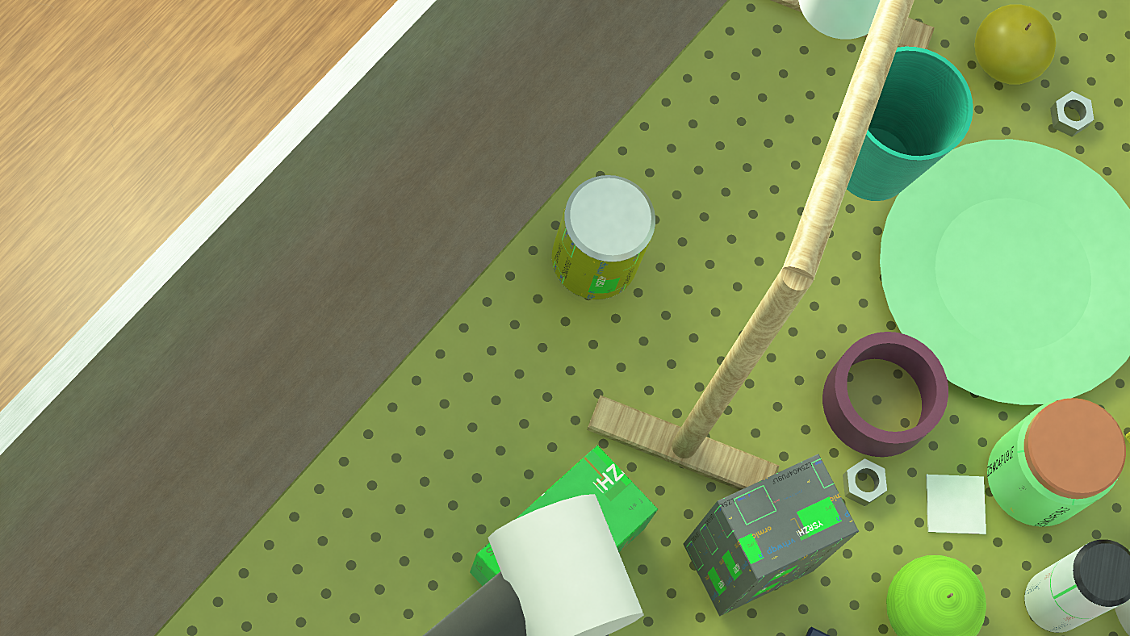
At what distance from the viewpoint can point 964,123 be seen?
1524mm

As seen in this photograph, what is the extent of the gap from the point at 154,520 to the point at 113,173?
0.934 meters

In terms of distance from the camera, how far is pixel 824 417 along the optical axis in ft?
6.230

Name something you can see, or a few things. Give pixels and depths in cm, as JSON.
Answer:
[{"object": "box", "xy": [769, 534], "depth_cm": 169.3}, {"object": "jar", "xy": [1056, 462], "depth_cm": 179.3}]

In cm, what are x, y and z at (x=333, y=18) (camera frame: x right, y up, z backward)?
(-30.2, 39.1, -294.5)

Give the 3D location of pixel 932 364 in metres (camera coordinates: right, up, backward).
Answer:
(0.306, -0.039, -1.872)

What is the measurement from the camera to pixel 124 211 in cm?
283.8

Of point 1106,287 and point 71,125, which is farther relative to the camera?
point 71,125

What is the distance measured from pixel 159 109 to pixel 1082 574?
153.7 centimetres

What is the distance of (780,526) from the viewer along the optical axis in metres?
1.696

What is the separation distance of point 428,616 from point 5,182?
4.097 ft

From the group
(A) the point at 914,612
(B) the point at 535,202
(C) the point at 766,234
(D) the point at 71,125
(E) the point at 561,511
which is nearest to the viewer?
(E) the point at 561,511

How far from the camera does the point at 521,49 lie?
6.369 feet

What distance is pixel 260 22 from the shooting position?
115.47 inches

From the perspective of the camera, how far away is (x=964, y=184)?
6.445 feet

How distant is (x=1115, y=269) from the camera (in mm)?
1956

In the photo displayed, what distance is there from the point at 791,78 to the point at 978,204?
19.8cm

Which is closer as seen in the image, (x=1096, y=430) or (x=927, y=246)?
(x=1096, y=430)
